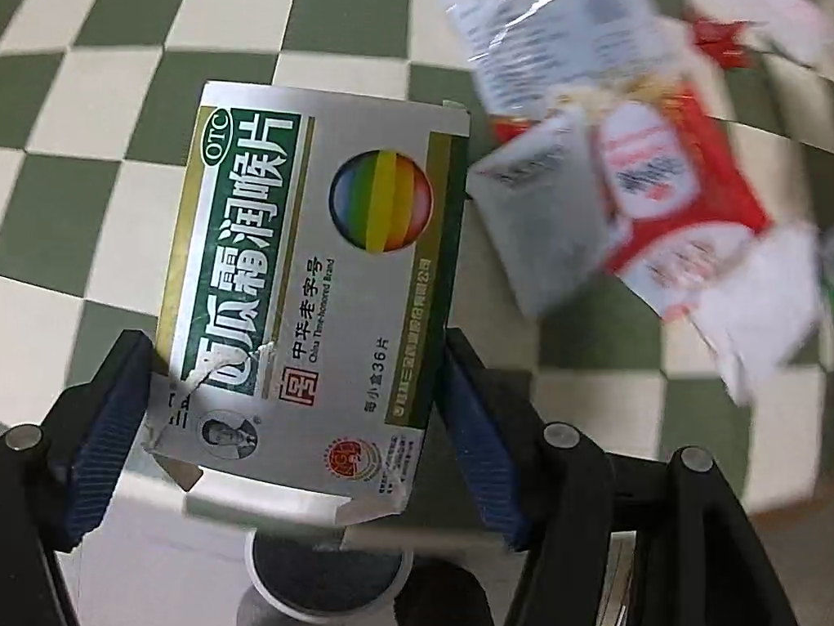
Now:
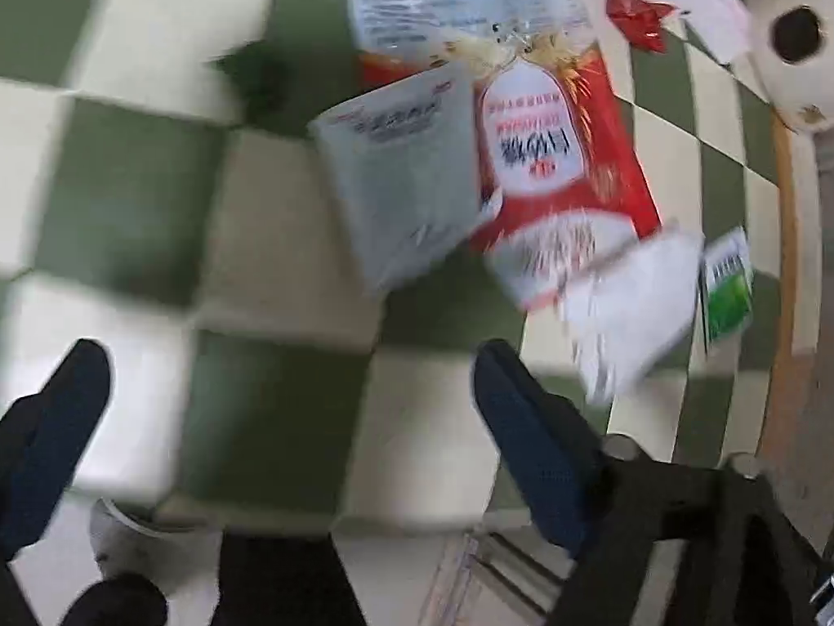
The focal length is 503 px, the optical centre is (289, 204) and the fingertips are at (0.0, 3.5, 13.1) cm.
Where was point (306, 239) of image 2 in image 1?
[470, 280]
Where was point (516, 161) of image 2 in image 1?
[636, 188]
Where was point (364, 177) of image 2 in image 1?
[509, 219]
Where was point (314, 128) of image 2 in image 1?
[464, 185]
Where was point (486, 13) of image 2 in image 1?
[588, 66]
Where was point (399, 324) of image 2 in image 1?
[554, 346]
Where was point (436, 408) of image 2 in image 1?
[595, 421]
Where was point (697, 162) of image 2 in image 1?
[798, 162]
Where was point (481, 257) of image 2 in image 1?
[619, 277]
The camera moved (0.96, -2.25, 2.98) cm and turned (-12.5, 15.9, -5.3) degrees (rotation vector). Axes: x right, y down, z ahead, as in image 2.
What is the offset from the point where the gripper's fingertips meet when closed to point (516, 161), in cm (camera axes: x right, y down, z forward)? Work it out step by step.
In image 1: (636, 188)
Lens distortion: too large to triangulate
Depth by eye ≈ 19.8 cm
Right of the camera ≈ 9.7 cm
Down from the camera ≈ -1.8 cm
Offset = (right, down, depth) - fingertips = (9.7, -1.8, 19.8) - (0.0, 3.5, 13.1) = (9.7, -5.3, 6.7) cm
Would the fingertips close on that exact spot? no
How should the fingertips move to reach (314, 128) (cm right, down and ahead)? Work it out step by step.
In image 1: (464, 185)
Lens distortion: small
With the camera's turn undone = (464, 185) rotated by (12.5, -15.9, 5.3) degrees = (326, 86)
Parallax in y = 86 - 128 = -42 px
Pixels from centre = 86 - 204 = -118 px
Depth = (focal length · move down - pixels from centre · move ahead) / parallax = (503 · (-2.25) - (-118) · 2.98) / (-42) = (-1131.75 - (-351.64)) / (-42) = -780.11 / (-42) = 18.6 cm
Right of the camera = (x - centre x) · depth / focal length = (314 - 289) · 18.6 / 503 = 0.9 cm
Down from the camera = (y - centre y) · depth / focal length = (128 - 204) · 18.6 / 503 = -2.8 cm
Offset = (right, down, depth) - fingertips = (0.9, -2.8, 18.6) - (0.0, 3.5, 13.1) = (0.9, -6.3, 5.5) cm
Would the fingertips close on that exact spot? no
